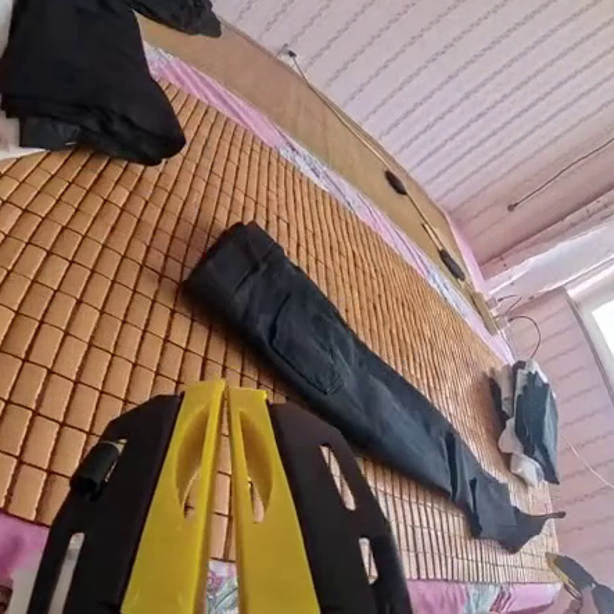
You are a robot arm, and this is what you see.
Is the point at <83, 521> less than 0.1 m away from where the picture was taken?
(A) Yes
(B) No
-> (A)
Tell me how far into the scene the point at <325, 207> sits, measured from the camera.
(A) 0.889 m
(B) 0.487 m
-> (A)
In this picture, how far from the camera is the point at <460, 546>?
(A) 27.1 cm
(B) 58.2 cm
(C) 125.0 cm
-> (B)
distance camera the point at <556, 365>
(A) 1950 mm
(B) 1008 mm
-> (A)
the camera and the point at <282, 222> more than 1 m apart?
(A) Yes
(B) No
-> (B)
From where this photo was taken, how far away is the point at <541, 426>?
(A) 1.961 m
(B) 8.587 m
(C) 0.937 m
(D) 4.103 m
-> (C)
